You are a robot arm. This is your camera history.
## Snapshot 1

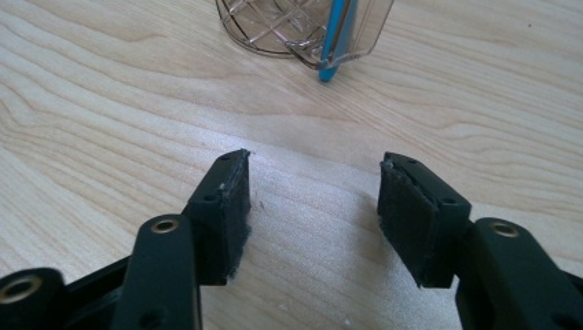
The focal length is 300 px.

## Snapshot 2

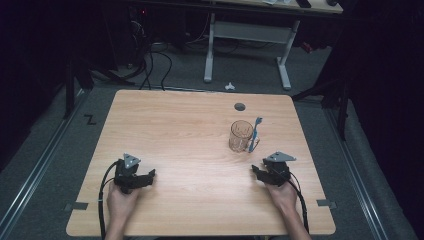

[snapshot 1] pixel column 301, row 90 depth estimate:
13.8 centimeters
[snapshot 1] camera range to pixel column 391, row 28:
16.4 centimeters
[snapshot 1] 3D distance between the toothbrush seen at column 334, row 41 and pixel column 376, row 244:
7.7 centimeters
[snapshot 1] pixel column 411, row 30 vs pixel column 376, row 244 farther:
pixel column 411, row 30
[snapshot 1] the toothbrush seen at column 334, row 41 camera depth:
11.5 centimeters
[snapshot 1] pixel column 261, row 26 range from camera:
15.0 centimeters
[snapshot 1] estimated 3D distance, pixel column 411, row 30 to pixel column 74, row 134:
17.2 centimeters
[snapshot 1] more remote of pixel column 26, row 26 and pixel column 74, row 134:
pixel column 26, row 26
